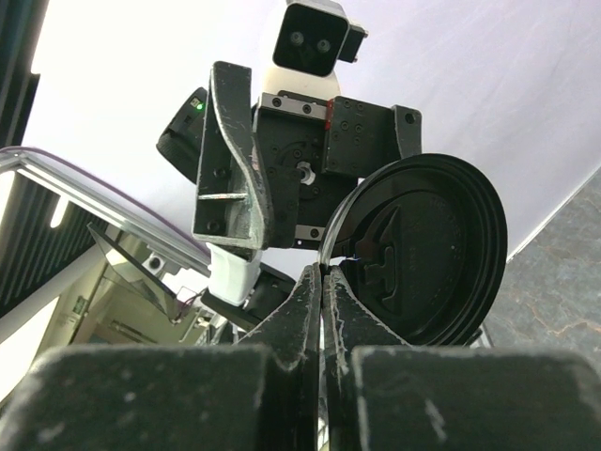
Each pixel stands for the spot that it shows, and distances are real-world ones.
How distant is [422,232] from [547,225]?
2.122 feet

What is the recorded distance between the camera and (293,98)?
10.50 inches

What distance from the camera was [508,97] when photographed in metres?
0.694

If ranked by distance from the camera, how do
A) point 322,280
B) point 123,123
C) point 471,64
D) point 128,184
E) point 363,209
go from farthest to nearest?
1. point 128,184
2. point 123,123
3. point 471,64
4. point 363,209
5. point 322,280

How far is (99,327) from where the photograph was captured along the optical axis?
524.2 centimetres

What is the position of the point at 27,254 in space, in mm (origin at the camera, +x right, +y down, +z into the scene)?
(-2347, 248, 3644)

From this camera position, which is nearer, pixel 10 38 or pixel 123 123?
pixel 123 123

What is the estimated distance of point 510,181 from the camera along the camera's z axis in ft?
2.483

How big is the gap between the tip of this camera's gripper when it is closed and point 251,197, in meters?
0.057

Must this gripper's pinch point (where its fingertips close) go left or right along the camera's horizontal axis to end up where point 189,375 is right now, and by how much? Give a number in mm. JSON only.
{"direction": "left", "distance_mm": 18}

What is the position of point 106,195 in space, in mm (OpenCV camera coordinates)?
(-393, -60, 852)

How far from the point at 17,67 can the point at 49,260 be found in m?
2.118

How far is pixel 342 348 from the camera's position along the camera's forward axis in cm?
7.5

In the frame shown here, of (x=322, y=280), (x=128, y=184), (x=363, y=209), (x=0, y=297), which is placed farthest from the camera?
(x=0, y=297)

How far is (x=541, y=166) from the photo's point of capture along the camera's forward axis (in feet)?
2.413

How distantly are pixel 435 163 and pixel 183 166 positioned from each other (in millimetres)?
235

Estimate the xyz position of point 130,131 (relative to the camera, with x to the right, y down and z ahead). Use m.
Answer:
(-0.319, -0.179, 0.790)

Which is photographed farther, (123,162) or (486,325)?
(123,162)

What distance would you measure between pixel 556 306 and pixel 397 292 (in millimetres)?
534

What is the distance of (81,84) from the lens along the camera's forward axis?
76.2 cm

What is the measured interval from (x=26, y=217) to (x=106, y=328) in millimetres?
2322

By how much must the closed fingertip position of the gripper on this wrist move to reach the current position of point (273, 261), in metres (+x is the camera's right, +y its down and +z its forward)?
(-0.065, 0.062, 0.744)

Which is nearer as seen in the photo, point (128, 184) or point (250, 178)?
point (250, 178)

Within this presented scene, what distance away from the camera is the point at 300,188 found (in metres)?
0.270

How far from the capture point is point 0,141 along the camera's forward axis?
8.659 ft

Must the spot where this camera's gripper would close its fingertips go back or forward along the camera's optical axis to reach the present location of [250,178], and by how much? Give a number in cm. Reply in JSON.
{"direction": "forward", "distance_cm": 3.6}

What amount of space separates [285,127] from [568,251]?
56.5 centimetres
